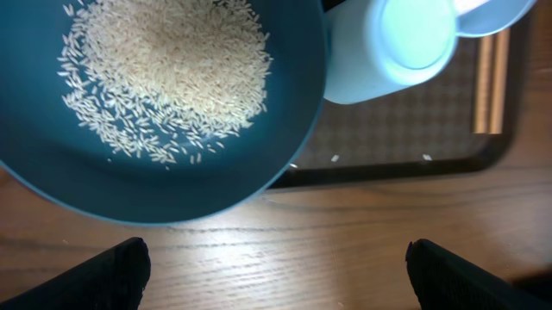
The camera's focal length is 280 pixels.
**How far ahead along the tool axis is the black tray at (487, 146) from the TCP?**
17.9cm from the fingertips.

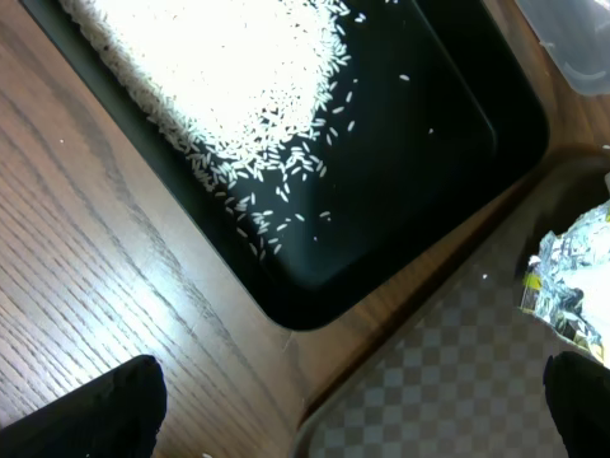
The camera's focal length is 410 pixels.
**How far ahead along the tool axis is the black tray at (413, 178) from the TCP?**
17.0cm from the fingertips.

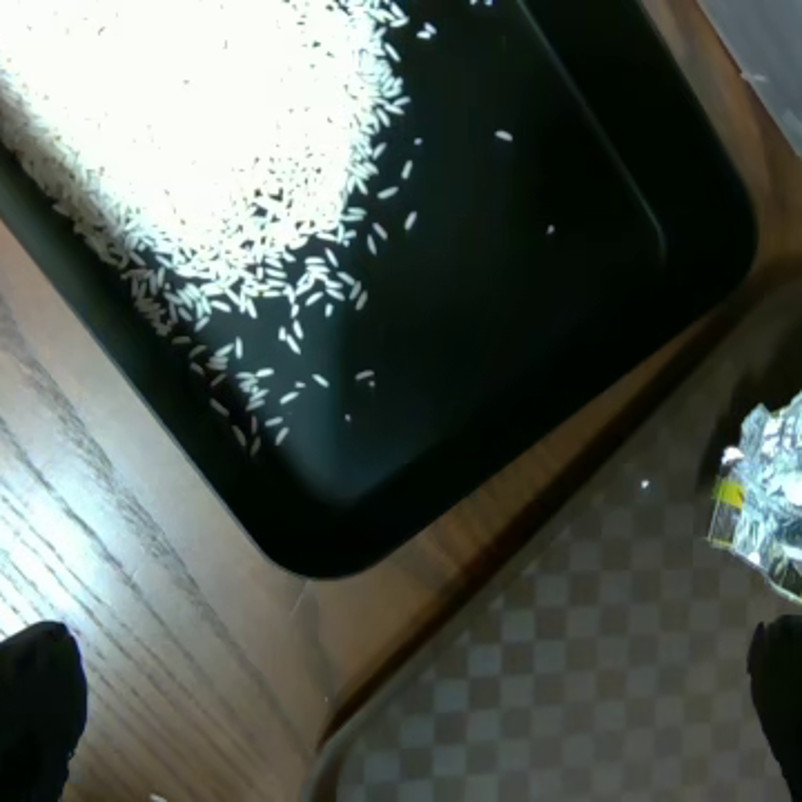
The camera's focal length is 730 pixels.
**How far ahead along the tool axis is the black tray at (520, 313) from the TCP?**
17.2cm from the fingertips.

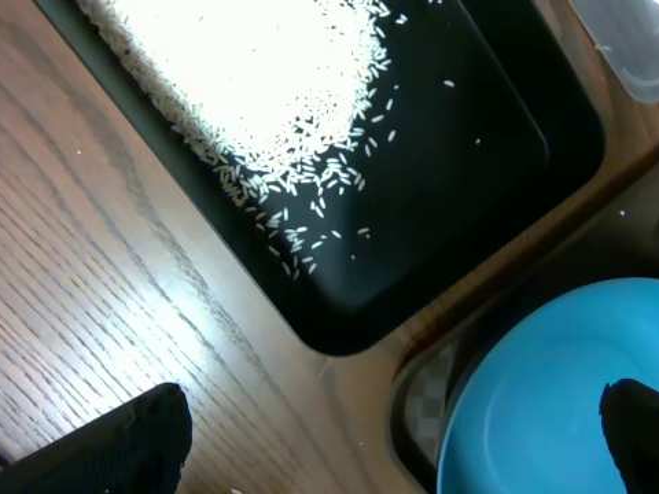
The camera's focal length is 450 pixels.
**How far ahead along the tool axis is the black tray at (455, 194) from the TCP?**
17.2cm from the fingertips.

